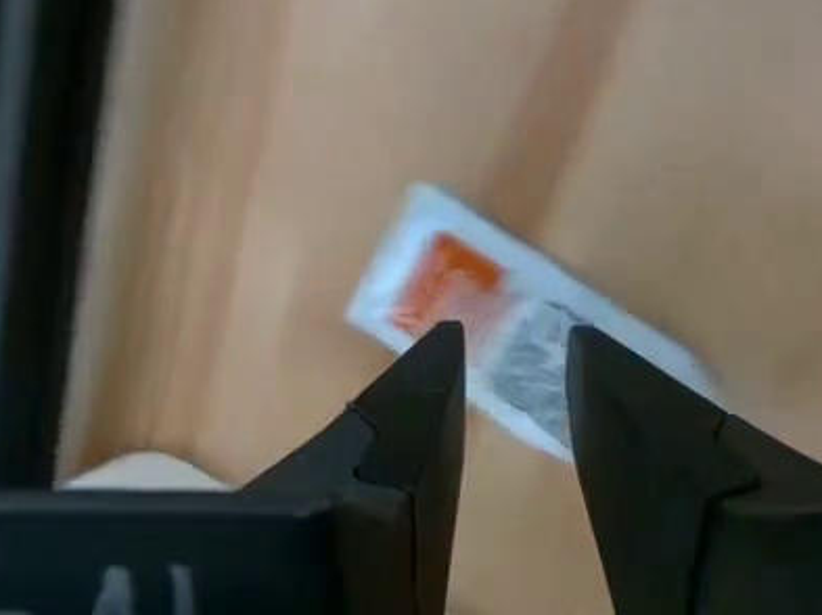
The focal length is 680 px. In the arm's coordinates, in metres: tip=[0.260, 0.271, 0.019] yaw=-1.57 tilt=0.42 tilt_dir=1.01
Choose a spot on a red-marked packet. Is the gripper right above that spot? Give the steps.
Red-marked packet: at (492, 323)
Going straight down, the gripper lands at: (542, 347)
Offset right in the picture: about -0.009 m
Offset up in the picture: about 0.004 m
Picture right, in the arm's axes = (cos(yaw), sin(yaw)) = (cos(-1.57), sin(-1.57)) = (0.001, -1.000)
Picture up, in the arm's axes = (-sin(yaw), cos(yaw)) = (1.000, 0.001)
Move = offset right * picture right + offset up * picture up = -0.009 * (0.001, -1.000) + 0.004 * (1.000, 0.001) = (0.004, 0.009) m
New position = tip + move = (0.260, 0.271) + (0.004, 0.009) = (0.264, 0.280) m
Distance to move = sqrt(0.004^2 + 0.009^2) = 0.010 m
Lined up (within 0.02 m)? 0.010 < 0.02, so yes
